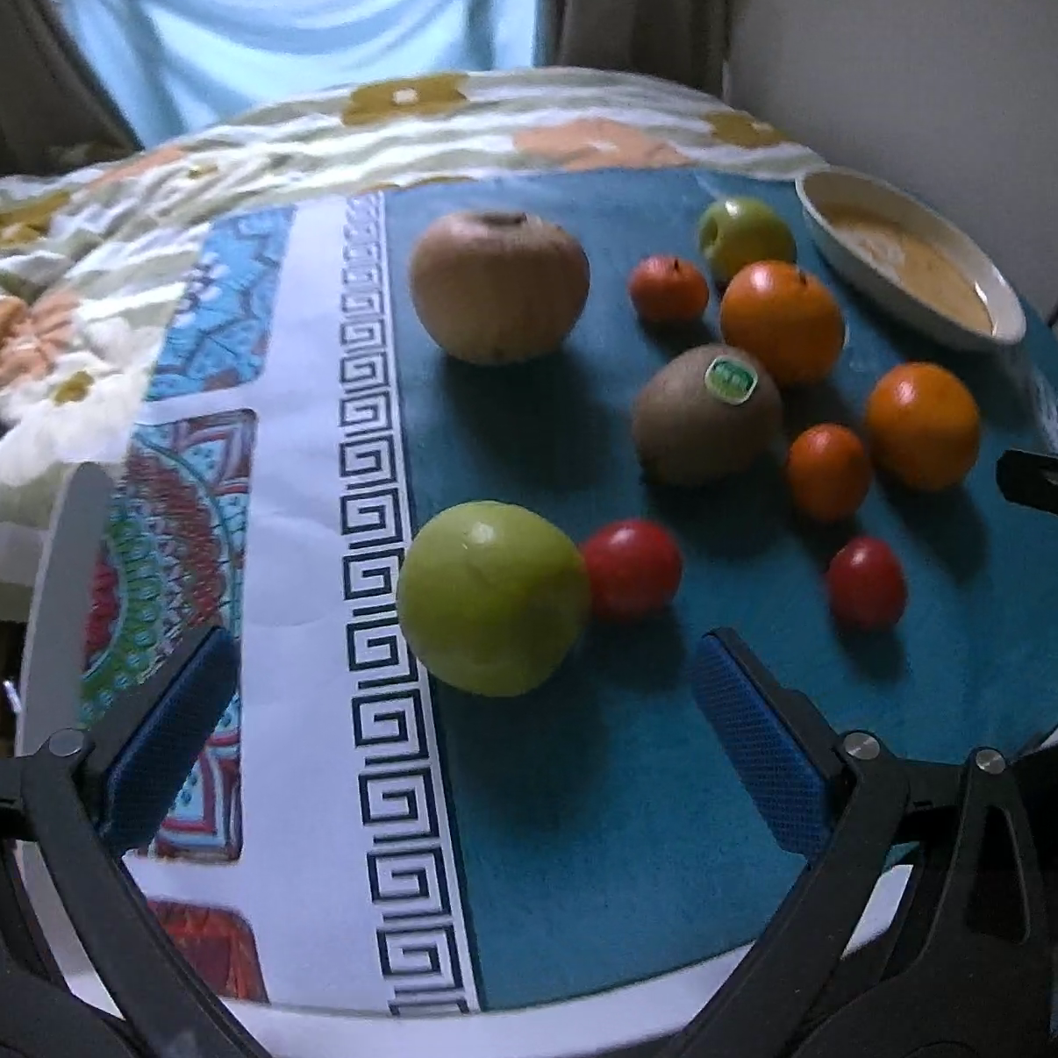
Which of these two is further from the camera: the green apple, the red tomato?
The red tomato is further.
Looking at the picture, what's the actual width of the green apple?
The green apple: about 5.0 cm.
Say how far the red tomato at [631, 568] is from the blue cloth at [603, 816].
7.4 cm
